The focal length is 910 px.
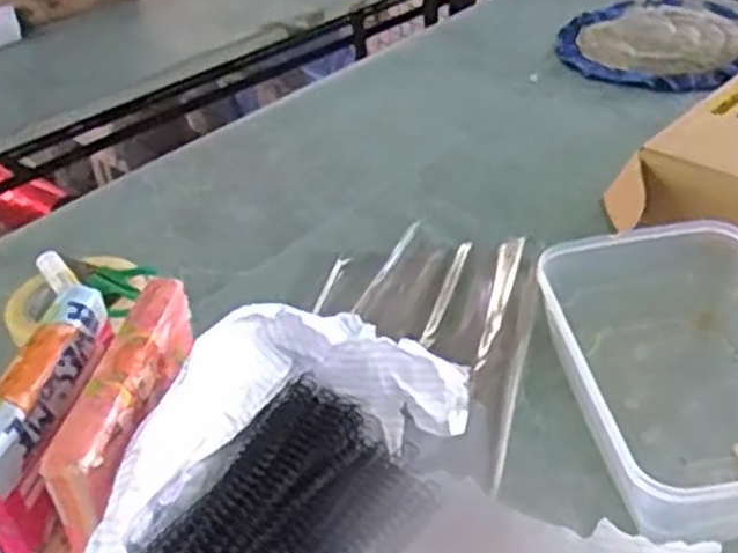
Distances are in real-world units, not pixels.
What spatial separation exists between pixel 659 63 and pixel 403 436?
2.123 feet

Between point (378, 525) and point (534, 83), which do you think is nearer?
point (378, 525)

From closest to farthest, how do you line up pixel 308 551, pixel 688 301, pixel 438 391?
1. pixel 308 551
2. pixel 438 391
3. pixel 688 301

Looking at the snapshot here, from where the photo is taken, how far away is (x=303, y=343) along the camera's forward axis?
600 mm

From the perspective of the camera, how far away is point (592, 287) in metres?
0.676

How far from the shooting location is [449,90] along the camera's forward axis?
102.1 cm

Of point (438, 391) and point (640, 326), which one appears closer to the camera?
point (438, 391)

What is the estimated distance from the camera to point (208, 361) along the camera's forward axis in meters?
0.551

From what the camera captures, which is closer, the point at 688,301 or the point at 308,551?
the point at 308,551

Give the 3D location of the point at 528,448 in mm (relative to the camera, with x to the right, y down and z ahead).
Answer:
(104, 113, 597)

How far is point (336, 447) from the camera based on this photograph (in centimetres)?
57.8

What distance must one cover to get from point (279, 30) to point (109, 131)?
363 mm

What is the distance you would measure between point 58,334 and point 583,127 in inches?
23.36

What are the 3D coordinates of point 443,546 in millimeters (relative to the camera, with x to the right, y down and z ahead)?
(45, 160, 545)

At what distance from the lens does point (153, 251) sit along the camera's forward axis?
0.831 metres

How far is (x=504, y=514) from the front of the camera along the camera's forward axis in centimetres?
55.6

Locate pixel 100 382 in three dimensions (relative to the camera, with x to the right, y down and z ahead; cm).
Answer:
(-14.9, 5.9, 52.1)

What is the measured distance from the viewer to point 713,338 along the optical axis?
654 millimetres

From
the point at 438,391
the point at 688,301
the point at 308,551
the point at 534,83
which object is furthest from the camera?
the point at 534,83

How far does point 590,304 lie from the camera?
67.6 centimetres

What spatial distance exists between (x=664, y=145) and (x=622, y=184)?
0.156ft

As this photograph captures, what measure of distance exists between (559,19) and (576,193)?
1.464ft

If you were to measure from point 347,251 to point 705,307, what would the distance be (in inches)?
12.22
